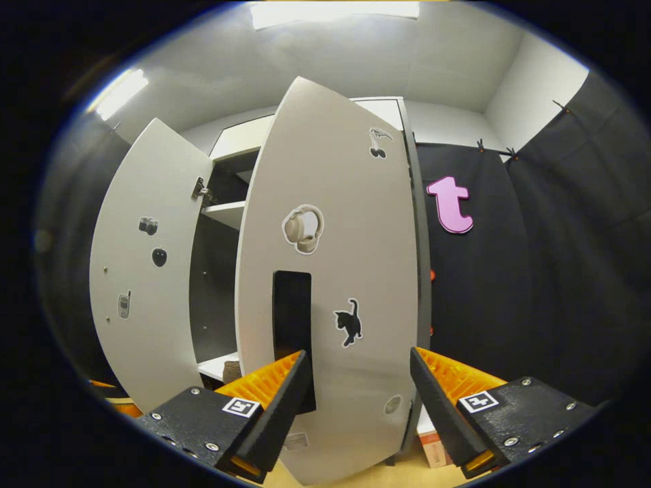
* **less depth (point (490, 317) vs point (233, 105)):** point (490, 317)
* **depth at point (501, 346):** 531 millimeters
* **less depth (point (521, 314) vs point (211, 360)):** point (211, 360)
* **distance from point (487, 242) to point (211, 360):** 1024 millimeters
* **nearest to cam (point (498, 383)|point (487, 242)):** point (498, 383)
